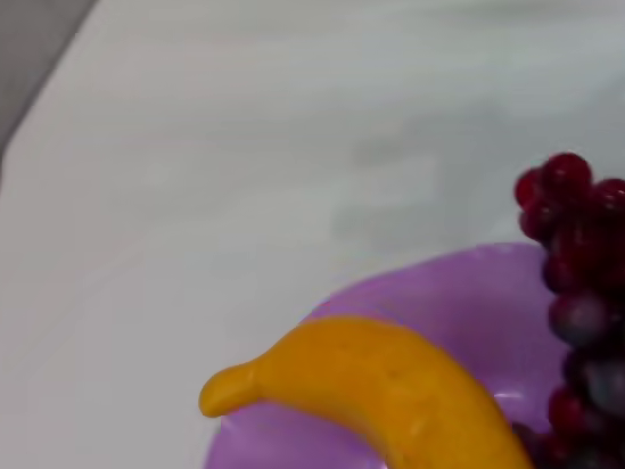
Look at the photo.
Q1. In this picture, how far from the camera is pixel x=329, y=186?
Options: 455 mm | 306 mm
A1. 455 mm

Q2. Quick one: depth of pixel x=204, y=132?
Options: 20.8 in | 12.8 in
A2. 20.8 in

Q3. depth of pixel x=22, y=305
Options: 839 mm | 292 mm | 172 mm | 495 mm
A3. 495 mm

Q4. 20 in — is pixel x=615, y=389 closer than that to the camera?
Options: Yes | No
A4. Yes

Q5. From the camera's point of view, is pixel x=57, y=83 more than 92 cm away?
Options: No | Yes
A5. No

